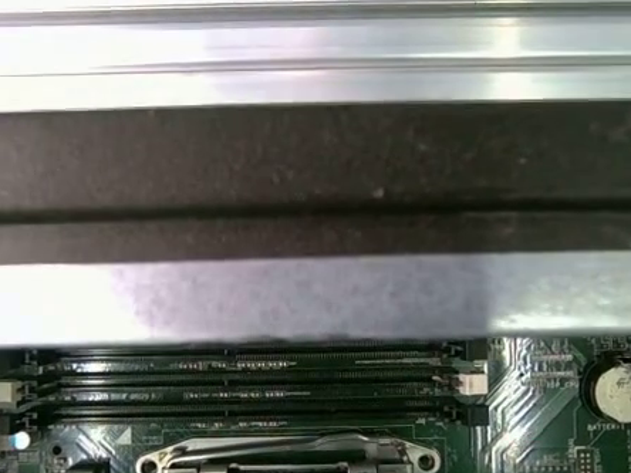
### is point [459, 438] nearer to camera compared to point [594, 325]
No.

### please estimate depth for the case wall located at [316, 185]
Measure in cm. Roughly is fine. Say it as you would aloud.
Four centimetres.

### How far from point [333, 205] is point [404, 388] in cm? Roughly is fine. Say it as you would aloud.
Sixteen centimetres.

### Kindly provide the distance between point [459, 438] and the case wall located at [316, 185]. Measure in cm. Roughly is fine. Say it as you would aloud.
Seventeen centimetres.

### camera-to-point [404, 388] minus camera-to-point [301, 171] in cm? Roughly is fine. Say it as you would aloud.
Fourteen centimetres.

